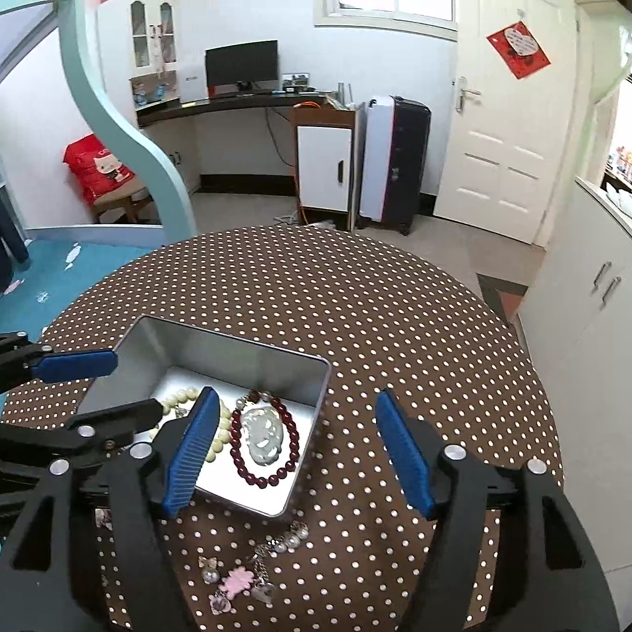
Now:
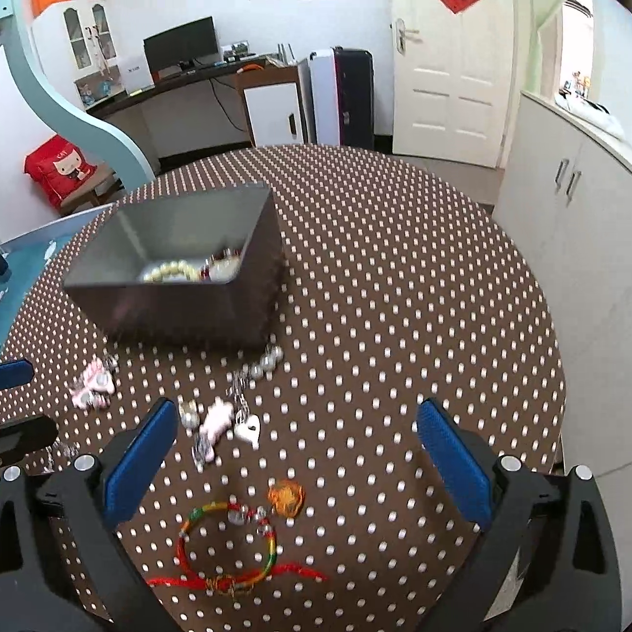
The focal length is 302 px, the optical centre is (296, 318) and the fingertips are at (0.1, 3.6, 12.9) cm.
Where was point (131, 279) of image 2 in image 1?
[150, 383]
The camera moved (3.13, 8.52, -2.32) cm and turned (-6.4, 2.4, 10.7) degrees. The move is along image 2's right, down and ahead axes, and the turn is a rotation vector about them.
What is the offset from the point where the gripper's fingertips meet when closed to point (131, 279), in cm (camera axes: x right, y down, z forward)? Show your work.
In image 1: (150, 383)
Lens distortion: too large to triangulate
Depth ≈ 24.5 cm
Right of the camera ≈ -15.1 cm
Down from the camera ≈ -3.5 cm
Offset = (right, down, depth) - fingertips = (-15.1, -3.5, 24.5) - (0.1, 3.6, 12.9) = (-15.2, -7.1, 11.6) cm
Is that point where the fingertips would close? no
